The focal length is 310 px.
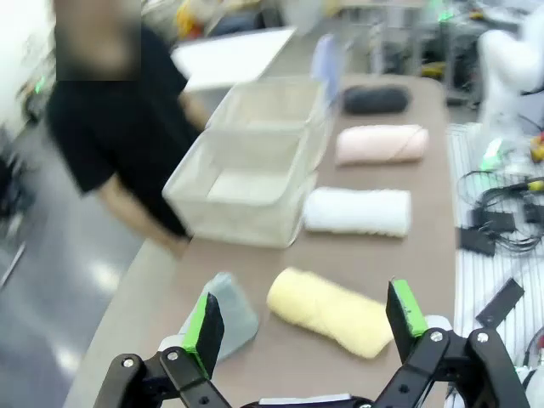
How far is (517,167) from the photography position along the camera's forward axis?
761mm

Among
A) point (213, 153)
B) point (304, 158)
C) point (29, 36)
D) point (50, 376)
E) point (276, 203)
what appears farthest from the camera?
point (29, 36)

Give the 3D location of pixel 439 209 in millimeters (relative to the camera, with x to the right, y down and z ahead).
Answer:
(380, 4, 619)

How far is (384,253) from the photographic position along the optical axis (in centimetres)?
59.1

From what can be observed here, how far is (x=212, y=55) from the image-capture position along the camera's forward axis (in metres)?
1.548

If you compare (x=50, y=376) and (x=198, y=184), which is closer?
(x=198, y=184)

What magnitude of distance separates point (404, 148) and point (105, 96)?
73.1 cm

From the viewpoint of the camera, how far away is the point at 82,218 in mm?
2337

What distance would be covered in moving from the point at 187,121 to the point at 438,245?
2.416ft

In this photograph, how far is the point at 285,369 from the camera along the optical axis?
494 mm

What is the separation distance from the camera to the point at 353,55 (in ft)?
9.769

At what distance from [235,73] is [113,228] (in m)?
1.537

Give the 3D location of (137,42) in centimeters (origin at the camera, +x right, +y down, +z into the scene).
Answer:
(-32.3, -40.2, 62.9)

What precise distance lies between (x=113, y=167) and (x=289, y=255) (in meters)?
0.500

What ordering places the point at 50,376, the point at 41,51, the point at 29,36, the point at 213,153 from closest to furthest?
1. the point at 213,153
2. the point at 50,376
3. the point at 29,36
4. the point at 41,51

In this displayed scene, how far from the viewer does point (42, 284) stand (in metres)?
1.968

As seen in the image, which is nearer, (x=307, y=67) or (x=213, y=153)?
(x=213, y=153)

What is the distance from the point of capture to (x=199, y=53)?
1649 mm

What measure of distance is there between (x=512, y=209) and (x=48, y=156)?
4.587m

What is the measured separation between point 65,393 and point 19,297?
1139 millimetres

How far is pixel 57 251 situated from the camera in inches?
85.16

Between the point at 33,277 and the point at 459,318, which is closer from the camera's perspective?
the point at 459,318

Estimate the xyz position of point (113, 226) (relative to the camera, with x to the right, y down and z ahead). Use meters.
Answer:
(-1.203, 0.143, 2.162)
